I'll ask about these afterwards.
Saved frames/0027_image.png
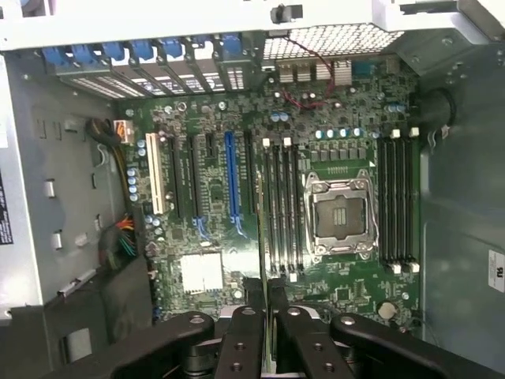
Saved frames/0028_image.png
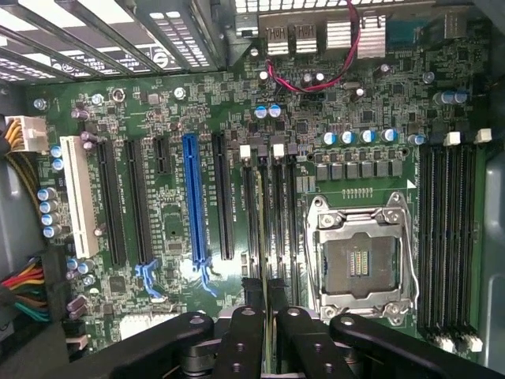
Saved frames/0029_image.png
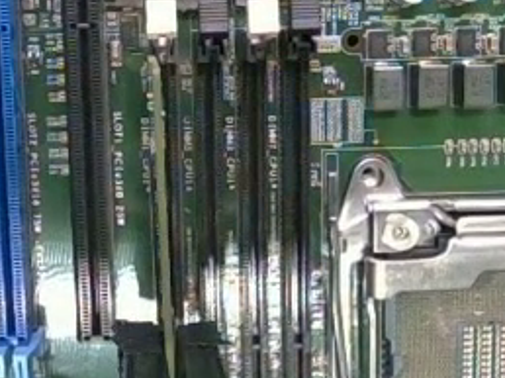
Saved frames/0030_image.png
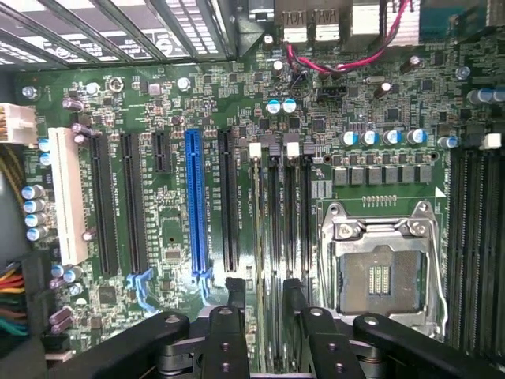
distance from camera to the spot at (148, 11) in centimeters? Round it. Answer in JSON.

{"value_cm": 13}

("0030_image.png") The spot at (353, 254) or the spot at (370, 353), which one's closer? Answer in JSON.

{"value": "spot at (370, 353)"}

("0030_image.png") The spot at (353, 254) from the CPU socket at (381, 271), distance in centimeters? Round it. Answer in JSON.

{"value_cm": 2}

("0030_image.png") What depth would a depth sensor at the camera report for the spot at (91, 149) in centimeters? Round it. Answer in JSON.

{"value_cm": 19}

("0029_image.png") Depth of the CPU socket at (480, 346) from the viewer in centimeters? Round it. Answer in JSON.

{"value_cm": 20}

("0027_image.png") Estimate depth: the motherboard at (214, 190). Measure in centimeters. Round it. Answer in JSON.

{"value_cm": 35}

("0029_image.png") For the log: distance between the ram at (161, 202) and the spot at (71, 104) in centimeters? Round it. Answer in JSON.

{"value_cm": 3}

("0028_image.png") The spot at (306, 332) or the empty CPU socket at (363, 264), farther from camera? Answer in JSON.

{"value": "empty CPU socket at (363, 264)"}

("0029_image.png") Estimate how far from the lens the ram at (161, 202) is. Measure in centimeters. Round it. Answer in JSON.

{"value_cm": 19}

